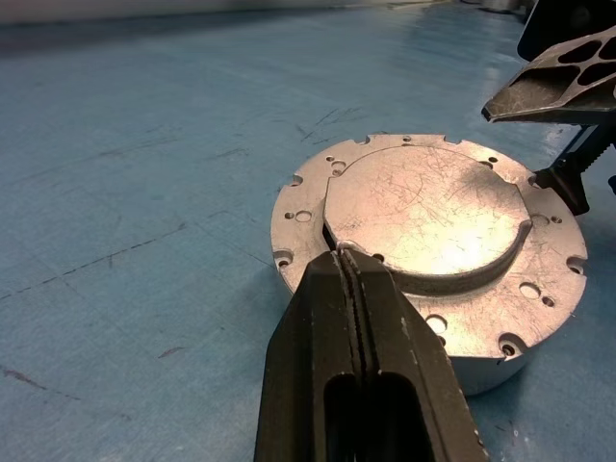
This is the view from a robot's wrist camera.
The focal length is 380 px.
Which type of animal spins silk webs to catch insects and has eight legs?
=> A spider
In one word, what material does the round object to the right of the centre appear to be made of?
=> Metal
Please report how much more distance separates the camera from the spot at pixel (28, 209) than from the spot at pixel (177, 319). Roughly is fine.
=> around 4 cm
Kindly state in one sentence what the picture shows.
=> The picture shows a dark gripper close to a round metal component with holes around its rim, lying on a scuffed blue surface.
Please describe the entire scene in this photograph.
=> A round, silver-coloured metal part with a raised, scratched centre and holes around its rim rests on a worn blue surface. A dark gripper finger extends from the bottom edge of the view towards the part. At the right, a metallic piece with oval cut-outs and a dark clamp-like piece reach towards the part's rim.
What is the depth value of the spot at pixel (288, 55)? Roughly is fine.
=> around 44 cm
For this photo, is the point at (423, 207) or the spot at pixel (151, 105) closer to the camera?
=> the point at (423, 207)
